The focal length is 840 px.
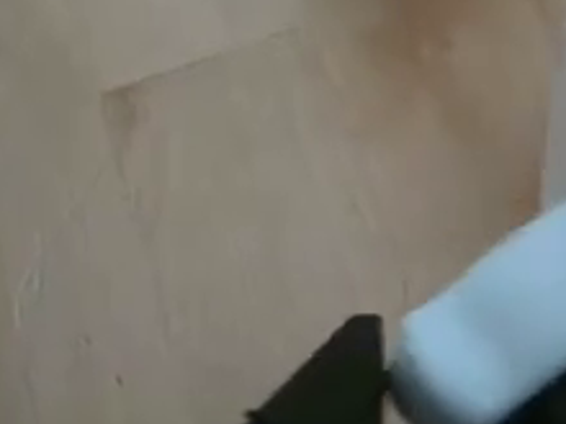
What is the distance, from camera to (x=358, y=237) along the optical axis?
15.7 centimetres

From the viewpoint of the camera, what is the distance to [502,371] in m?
0.078

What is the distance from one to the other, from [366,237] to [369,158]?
1.6cm

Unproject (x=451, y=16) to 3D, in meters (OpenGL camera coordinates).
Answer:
(0.035, 0.040, -0.168)

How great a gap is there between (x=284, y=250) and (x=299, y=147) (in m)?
0.021

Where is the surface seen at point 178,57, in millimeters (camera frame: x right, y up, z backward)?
(-21, 32, -172)

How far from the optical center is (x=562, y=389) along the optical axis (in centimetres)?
7.8

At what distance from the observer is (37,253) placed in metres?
0.162

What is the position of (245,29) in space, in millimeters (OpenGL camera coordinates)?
(-7, 38, -172)

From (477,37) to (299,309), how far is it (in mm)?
66

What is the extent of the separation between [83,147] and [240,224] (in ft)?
0.117

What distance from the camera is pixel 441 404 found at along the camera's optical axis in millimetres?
79

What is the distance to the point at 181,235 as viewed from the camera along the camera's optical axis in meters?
0.161

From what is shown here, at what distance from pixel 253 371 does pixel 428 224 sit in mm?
42

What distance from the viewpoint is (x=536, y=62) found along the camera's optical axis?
0.163 metres

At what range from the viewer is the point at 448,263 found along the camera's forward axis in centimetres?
15.4

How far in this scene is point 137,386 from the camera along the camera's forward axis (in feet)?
0.503
